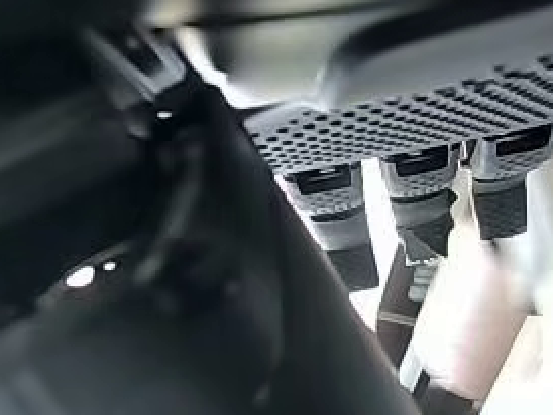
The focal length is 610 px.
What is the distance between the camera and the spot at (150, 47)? 6.3 centimeters
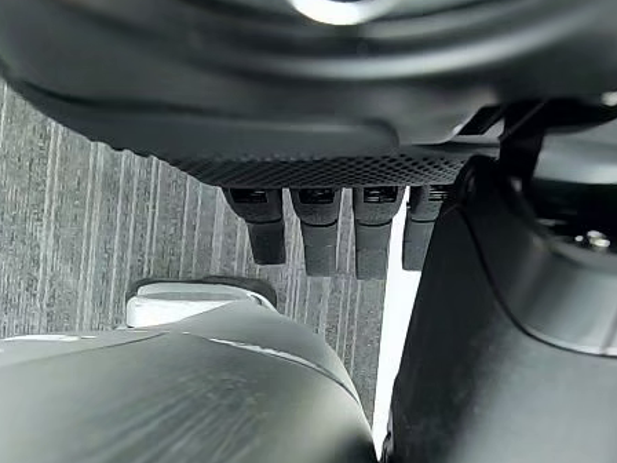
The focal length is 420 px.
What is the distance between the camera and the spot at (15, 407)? 6.9 centimeters
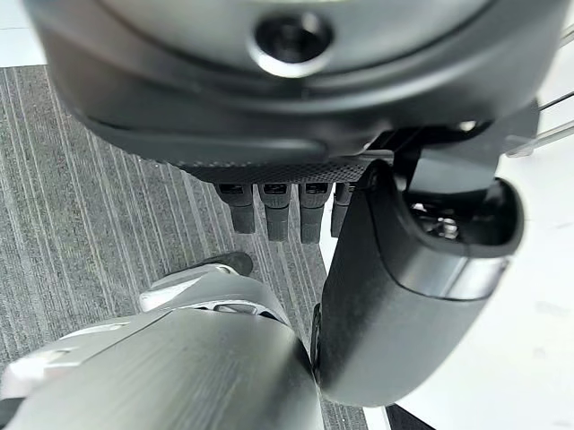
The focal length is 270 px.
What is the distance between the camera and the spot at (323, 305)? 8.9 centimeters
